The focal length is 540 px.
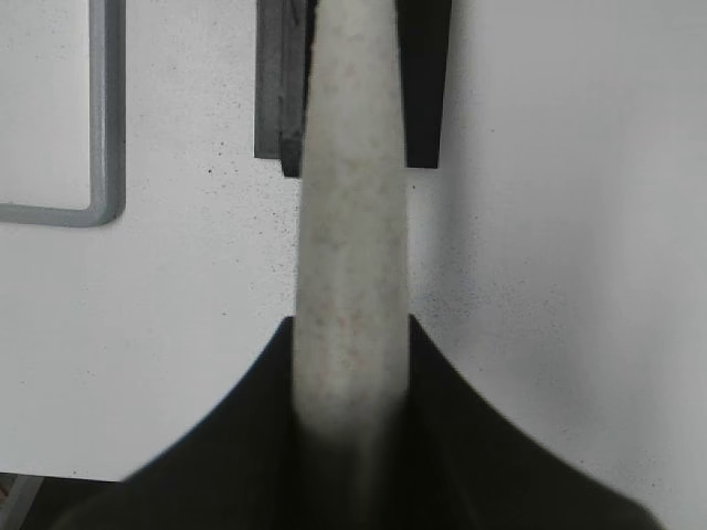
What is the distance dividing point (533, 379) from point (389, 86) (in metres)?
0.201

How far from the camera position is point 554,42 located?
222 mm

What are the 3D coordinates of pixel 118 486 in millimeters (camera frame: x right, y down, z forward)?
(-27, 28, 63)

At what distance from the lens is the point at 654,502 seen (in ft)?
0.857

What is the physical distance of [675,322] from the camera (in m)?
0.244

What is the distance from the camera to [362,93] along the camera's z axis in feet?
0.271

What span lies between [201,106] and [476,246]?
133 mm

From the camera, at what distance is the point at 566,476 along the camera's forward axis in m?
0.064

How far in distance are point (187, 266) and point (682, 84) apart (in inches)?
8.79

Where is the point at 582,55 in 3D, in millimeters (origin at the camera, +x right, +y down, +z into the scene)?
(93, -77, 223)

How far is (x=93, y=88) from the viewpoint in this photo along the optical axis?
224mm

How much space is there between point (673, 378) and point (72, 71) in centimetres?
29.3

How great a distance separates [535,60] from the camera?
22.4cm

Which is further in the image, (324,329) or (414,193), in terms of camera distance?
(414,193)

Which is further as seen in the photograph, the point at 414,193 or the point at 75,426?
the point at 75,426

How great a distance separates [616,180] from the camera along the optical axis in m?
0.232

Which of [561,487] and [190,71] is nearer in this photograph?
[561,487]
